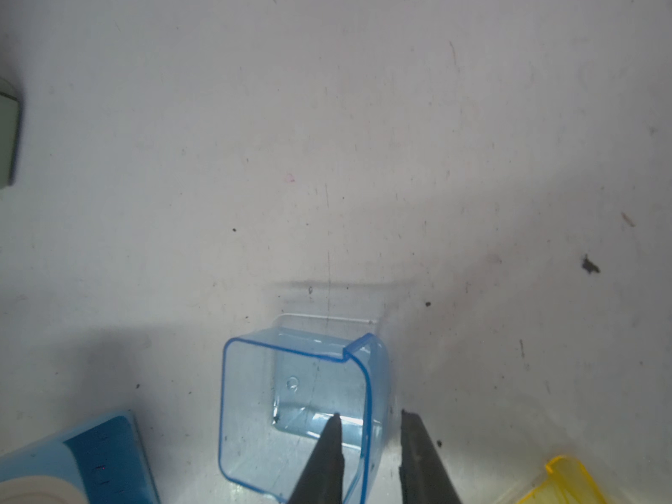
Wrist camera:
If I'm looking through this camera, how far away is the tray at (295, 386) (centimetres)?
12.0 cm
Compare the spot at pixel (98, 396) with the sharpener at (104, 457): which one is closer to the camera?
the sharpener at (104, 457)
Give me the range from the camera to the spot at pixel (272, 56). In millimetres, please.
128 mm
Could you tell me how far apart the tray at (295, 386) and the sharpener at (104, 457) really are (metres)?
0.100 m
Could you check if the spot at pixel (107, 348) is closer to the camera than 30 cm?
yep
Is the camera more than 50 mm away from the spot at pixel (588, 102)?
yep
